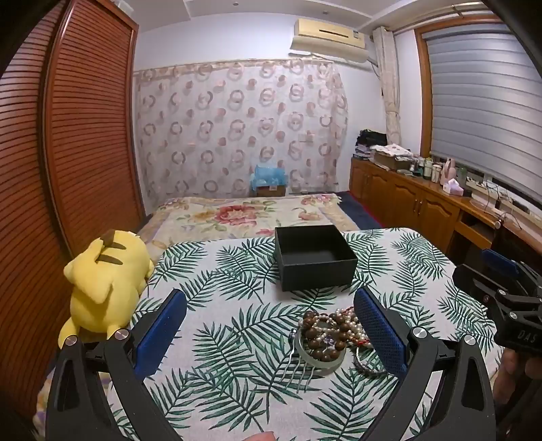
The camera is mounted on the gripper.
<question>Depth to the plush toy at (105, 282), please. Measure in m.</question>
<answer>0.42 m.</answer>
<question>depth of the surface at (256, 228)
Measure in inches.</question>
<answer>45 in.</answer>
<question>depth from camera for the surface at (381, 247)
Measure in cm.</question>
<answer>45 cm.</answer>
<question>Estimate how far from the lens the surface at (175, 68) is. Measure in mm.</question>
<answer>1510 mm.</answer>
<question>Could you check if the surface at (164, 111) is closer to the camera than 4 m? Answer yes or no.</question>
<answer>Yes.</answer>
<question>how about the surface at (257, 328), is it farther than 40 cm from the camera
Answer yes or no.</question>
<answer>No.</answer>
